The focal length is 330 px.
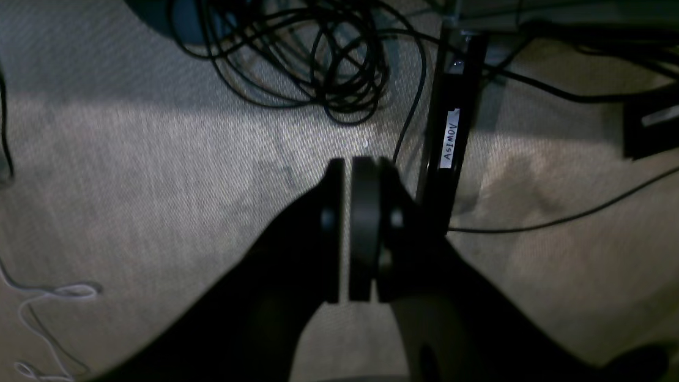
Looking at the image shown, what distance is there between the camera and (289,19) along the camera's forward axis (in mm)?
618

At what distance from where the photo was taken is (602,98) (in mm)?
640

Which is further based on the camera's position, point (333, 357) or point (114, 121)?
point (333, 357)

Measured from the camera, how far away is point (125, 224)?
2.664 ft

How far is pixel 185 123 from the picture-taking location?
0.713m

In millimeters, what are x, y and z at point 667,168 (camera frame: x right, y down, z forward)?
(723, -50, 679)

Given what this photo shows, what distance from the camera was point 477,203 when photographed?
73.8 cm

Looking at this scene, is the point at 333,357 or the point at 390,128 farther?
the point at 333,357

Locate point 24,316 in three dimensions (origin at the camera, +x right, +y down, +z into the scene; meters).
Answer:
(-0.862, 0.345, 0.944)

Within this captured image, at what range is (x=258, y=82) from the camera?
0.668 metres

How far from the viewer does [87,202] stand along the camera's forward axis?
799 mm

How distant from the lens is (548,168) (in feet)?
2.293

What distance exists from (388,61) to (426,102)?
0.107 meters

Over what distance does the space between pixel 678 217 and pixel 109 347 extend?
153.1 cm

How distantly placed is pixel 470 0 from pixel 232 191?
1.900ft

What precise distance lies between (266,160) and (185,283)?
0.405m

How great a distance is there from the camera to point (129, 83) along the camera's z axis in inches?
27.32

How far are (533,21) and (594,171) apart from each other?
56.8cm

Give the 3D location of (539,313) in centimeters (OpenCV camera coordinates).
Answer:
(53.6, 32.7, 83.9)

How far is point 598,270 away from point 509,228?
283 millimetres

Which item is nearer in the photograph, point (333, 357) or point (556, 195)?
point (556, 195)
